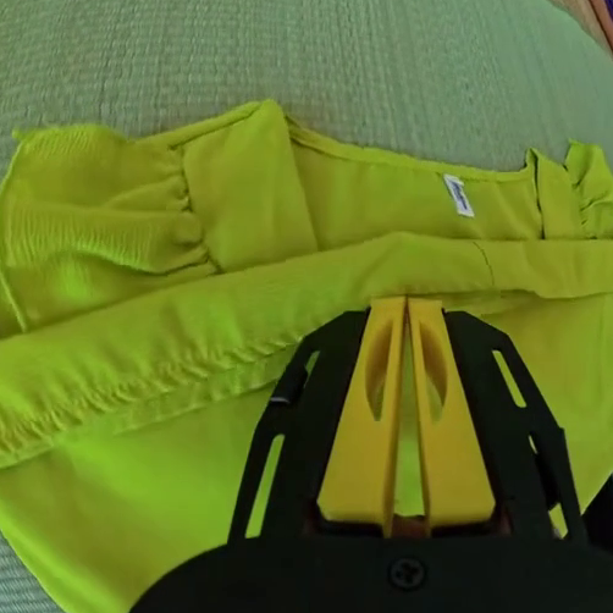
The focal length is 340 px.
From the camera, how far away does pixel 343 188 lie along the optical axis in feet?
0.664

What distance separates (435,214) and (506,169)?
113mm

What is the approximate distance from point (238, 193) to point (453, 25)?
0.295m

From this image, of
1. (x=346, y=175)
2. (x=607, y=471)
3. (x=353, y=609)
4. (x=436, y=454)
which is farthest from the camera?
(x=607, y=471)

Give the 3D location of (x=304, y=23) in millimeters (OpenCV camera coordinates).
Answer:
(-16, -200, 201)

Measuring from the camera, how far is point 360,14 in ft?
0.711

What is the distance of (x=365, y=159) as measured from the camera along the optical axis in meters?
0.207

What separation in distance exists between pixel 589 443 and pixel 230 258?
0.377 meters

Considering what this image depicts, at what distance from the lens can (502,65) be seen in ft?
0.902

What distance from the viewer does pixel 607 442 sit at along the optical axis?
0.267 meters

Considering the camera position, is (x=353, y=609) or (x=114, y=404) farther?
(x=114, y=404)

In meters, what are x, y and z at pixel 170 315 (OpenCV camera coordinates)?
(-0.056, 0.003, 0.139)

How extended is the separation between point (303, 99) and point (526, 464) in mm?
223

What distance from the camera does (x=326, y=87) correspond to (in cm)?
20.4

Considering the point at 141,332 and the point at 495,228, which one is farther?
the point at 495,228

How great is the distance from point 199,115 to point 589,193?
399mm

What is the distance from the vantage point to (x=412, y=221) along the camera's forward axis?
0.711ft

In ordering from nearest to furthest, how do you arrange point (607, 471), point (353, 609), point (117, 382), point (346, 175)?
point (353, 609), point (117, 382), point (346, 175), point (607, 471)

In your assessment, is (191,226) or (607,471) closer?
(191,226)

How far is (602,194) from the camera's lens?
29.4 cm

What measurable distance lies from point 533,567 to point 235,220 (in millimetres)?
165

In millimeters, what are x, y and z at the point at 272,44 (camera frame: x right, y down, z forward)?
(-34, -170, 193)

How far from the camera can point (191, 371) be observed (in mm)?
145
